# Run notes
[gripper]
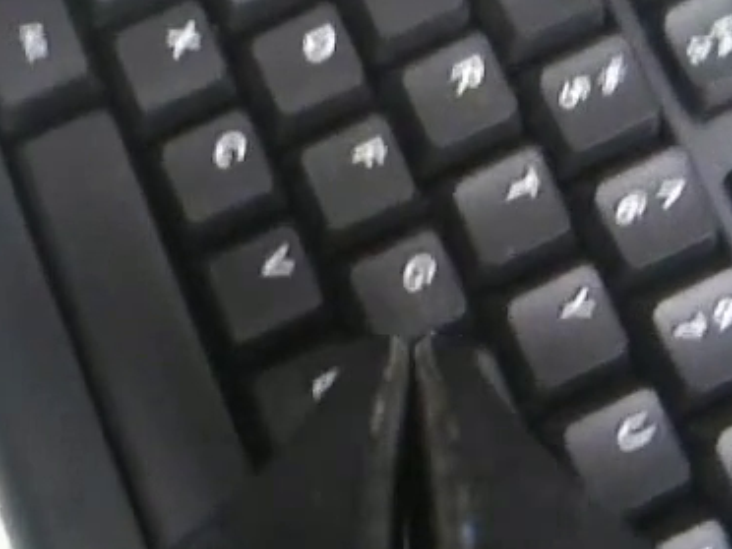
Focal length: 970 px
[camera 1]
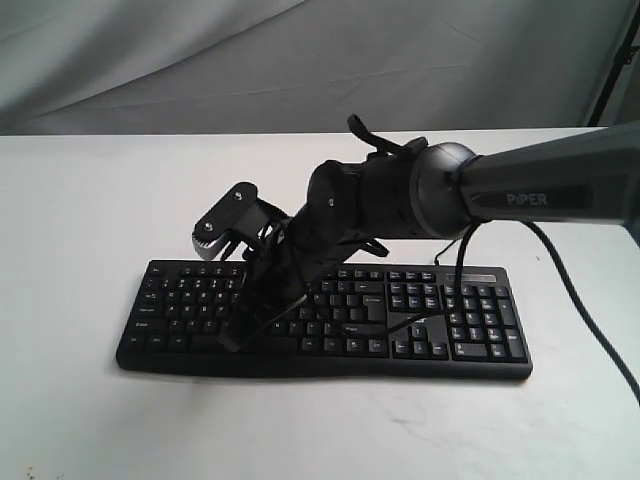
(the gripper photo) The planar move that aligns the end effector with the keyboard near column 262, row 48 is 22 millimeters to the left and 41 millimeters up.
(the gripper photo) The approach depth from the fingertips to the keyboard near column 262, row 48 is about 46 millimeters.
